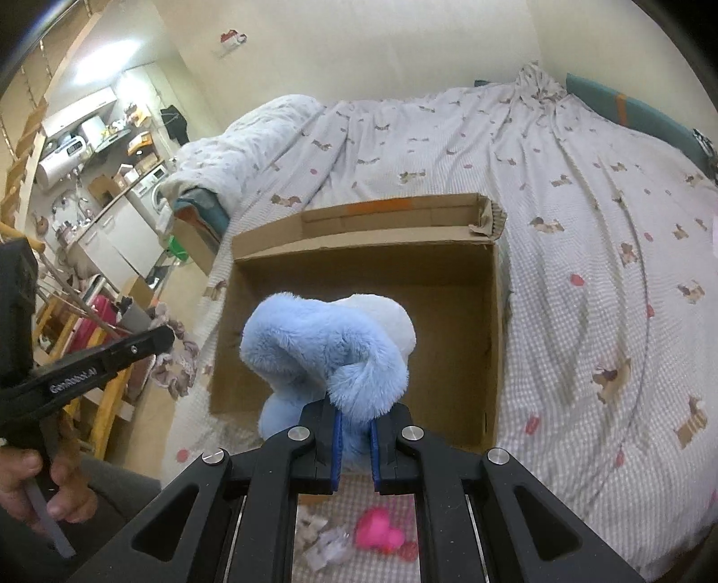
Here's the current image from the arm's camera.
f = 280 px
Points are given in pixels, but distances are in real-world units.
From the spot at (309,197) to the spot at (366,406) it is 66.5 centimeters.
The depth of the spot at (493,254) is 20.2 centimeters.
The spot at (317,416) is at a depth of 8.8 centimeters.
The distance of the spot at (553,354) from the spot at (484,113) is about 106.4 centimeters.
